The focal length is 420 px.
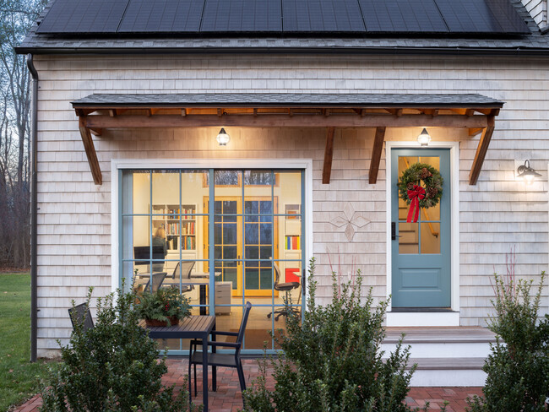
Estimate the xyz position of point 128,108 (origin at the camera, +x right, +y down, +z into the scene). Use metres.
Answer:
(-1.60, -1.07, 4.64)

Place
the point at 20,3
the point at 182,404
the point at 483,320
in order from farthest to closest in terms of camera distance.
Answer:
the point at 20,3, the point at 483,320, the point at 182,404

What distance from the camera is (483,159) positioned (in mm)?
5105

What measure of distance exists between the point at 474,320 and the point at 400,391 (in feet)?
11.6

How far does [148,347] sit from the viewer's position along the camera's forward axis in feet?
8.19

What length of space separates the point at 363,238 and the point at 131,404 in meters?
3.59

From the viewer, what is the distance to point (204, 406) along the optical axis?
3.71 meters

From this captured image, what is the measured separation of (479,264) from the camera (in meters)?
5.27

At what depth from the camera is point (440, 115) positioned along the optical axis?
488 cm

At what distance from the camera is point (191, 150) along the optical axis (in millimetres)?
5309

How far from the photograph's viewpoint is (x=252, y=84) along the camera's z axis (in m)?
5.34

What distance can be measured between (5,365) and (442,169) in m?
5.80

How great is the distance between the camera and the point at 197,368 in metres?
5.00

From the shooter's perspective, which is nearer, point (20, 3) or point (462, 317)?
point (462, 317)

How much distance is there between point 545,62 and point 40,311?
703 centimetres

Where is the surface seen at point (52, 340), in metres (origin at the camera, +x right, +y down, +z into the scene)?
(-2.72, 1.66, 5.20)

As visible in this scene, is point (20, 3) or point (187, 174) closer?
point (187, 174)

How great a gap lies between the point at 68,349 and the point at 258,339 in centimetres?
310

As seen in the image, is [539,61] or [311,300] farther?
[539,61]

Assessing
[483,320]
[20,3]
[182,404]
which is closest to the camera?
[182,404]

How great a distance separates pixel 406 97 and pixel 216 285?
10.6ft

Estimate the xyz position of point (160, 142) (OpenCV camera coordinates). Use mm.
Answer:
(-1426, -801, 5309)

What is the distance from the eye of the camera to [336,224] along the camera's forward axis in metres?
5.29
